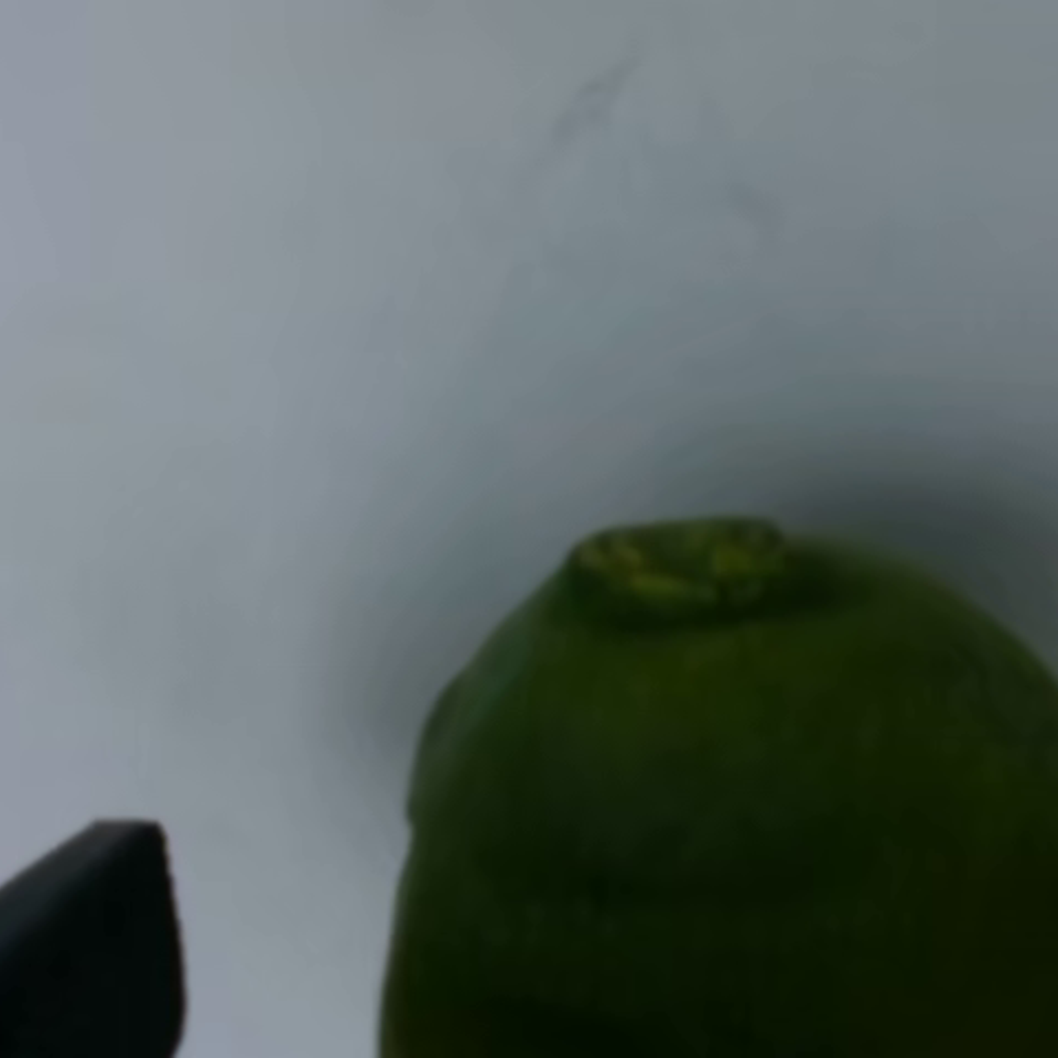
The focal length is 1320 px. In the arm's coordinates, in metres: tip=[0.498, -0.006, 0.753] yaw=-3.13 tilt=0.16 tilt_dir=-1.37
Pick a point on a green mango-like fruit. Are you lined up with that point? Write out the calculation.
Green mango-like fruit: pixel (754, 799)
Where the gripper would land: (703, 879)
Error right in the picture ≈ 0.003 m
Error up in the picture ≈ 0.018 m
Picture right, in the arm's axes = (cos(yaw), sin(yaw)) = (cos(-3.13), sin(-3.13)) = (-1.000, -0.012)
Picture up, in the arm's axes = (-sin(yaw), cos(yaw)) = (0.012, -1.000)
Move = error right × picture right + error up × picture up = 0.003 × (-1.000, -0.012) + 0.018 × (0.012, -1.000) = (-0.003, -0.018) m
Goal = tip + move = (0.498, -0.006) + (-0.003, -0.018) = (0.495, -0.024) m
Length of the move = √((-0.003)² + (-0.018)²) = 0.018 m
Lined up (within 0.02 m)? 0.018 < 0.02, so yes
